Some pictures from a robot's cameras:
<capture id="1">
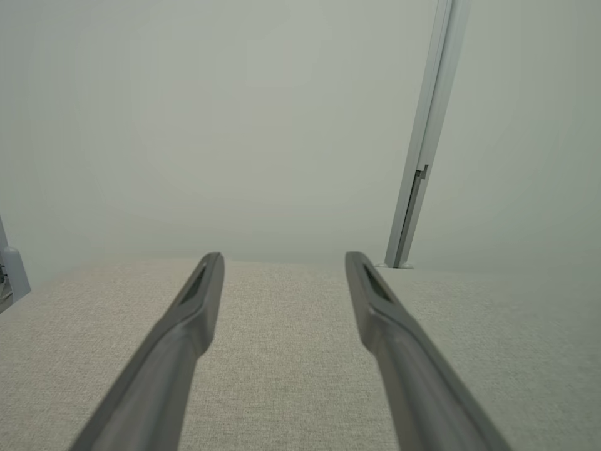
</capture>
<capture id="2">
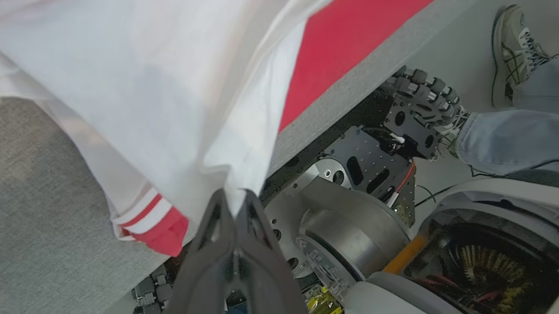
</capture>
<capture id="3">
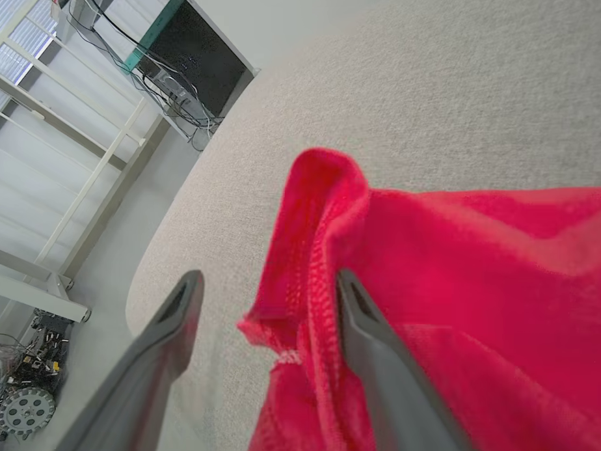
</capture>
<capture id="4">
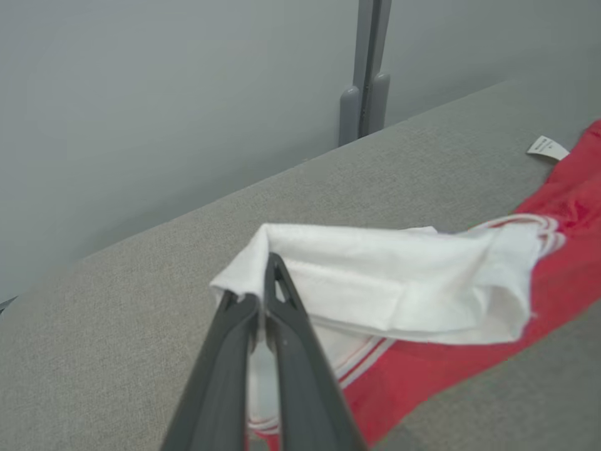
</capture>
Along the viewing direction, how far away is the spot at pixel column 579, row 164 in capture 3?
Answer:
About 0.154 metres.
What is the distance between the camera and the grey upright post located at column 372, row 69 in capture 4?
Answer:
The grey upright post located at column 372, row 69 in capture 4 sits about 0.582 metres away.
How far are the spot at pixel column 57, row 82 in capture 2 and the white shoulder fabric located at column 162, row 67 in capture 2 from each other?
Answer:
I'd say 0.038 metres.
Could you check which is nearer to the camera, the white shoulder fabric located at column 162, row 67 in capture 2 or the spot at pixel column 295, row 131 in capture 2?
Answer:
It looks like the white shoulder fabric located at column 162, row 67 in capture 2 is nearer.
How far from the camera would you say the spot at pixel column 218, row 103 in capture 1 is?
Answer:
Depth: 0.636 metres.
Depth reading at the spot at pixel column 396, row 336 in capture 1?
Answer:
I'd say 0.071 metres.
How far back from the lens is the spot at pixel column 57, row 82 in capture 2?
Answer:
That's 0.105 metres.
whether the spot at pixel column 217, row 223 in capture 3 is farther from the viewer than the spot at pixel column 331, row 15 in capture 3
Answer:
No
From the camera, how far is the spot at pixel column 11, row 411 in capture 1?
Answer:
About 0.222 metres.
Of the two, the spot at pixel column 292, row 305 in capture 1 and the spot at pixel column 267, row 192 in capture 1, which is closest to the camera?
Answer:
It looks like the spot at pixel column 292, row 305 in capture 1 is nearer.
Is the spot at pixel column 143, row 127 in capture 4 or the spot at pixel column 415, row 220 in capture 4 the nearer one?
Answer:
the spot at pixel column 415, row 220 in capture 4
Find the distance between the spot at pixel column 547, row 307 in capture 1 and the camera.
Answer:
Depth: 0.425 metres.
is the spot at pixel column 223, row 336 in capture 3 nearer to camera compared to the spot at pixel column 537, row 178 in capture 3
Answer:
No
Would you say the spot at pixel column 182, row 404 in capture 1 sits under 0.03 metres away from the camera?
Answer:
No
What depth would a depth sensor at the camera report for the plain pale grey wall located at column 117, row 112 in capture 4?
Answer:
Looks like 0.420 metres.
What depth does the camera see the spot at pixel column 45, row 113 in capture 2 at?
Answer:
Approximately 0.125 metres.
